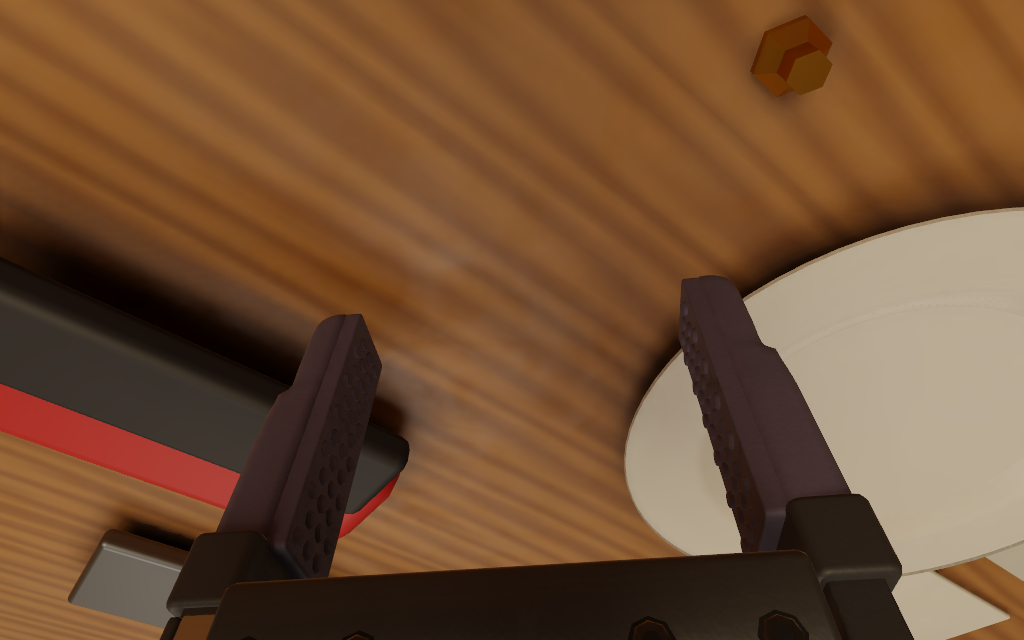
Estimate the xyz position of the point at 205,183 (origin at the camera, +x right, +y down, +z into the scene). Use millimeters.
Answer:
(-105, -47, 200)

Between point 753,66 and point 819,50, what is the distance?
0.020 m

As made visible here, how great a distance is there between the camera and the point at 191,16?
0.166 meters

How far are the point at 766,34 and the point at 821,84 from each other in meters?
0.021

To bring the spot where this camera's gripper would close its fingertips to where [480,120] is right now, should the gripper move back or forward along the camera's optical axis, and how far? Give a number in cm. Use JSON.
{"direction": "forward", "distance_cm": 5.4}

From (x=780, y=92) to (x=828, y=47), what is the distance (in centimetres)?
1.6

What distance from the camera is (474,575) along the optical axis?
6.8 cm

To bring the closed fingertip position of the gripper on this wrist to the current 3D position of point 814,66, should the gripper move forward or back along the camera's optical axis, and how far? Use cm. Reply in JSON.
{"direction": "forward", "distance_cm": 2.7}

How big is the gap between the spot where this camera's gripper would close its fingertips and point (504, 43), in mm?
91

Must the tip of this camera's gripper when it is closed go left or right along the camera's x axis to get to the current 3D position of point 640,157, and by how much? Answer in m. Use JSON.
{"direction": "right", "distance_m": 0.040}

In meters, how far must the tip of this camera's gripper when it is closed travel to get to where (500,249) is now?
0.089

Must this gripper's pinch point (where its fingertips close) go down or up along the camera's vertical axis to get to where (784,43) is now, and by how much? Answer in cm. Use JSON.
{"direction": "up", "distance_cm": 7.8}

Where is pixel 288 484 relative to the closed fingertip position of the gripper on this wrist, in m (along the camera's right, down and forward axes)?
(-0.039, 0.026, -0.035)

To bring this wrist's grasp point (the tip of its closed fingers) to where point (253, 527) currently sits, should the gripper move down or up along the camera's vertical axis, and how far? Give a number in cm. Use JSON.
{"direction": "down", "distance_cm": 3.0}

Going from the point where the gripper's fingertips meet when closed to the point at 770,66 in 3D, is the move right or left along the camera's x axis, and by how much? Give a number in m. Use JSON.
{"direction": "right", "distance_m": 0.072}

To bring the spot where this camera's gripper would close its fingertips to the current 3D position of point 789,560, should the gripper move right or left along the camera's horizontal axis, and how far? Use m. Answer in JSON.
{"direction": "right", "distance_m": 0.028}

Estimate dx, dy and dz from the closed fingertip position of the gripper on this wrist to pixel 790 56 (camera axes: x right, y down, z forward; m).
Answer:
(0.074, -0.073, 0.029)

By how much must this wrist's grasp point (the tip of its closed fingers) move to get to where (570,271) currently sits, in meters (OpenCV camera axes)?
(0.020, -0.019, 0.091)

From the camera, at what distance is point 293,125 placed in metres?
0.186

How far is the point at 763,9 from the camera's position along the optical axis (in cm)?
16.3
